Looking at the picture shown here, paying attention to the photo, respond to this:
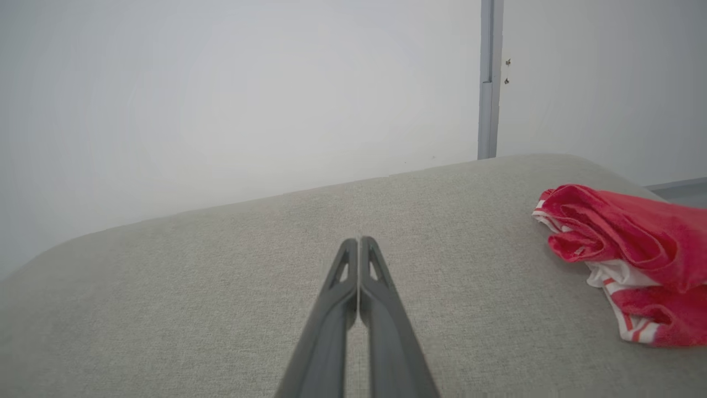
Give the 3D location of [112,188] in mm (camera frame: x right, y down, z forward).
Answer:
(-640, -80, 707)

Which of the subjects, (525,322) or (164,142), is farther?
(164,142)

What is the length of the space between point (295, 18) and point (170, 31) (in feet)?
0.819

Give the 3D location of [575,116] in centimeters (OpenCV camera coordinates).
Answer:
(52.6, -24.2, 64.0)

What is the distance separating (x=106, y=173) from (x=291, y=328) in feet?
2.511

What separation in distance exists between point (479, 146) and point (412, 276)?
1.722ft

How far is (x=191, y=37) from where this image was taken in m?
0.534

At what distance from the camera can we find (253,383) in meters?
0.206

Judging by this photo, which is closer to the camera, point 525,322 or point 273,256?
point 525,322

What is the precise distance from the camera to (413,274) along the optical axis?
26.2 cm

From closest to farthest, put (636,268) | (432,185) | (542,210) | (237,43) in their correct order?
(636,268)
(542,210)
(432,185)
(237,43)

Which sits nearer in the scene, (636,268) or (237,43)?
(636,268)

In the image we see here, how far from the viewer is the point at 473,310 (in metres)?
0.219

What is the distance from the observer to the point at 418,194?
1.303ft

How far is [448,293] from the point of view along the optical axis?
236 millimetres

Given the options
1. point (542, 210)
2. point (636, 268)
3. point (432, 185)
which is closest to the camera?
point (636, 268)

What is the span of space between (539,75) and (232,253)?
718mm

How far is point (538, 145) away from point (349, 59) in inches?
19.85

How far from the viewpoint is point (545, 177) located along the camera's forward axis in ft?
1.231

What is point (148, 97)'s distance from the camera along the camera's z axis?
594mm

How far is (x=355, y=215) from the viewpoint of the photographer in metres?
0.378

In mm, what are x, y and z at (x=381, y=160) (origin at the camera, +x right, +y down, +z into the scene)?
(67, -144, 677)

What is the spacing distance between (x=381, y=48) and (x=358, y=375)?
587mm
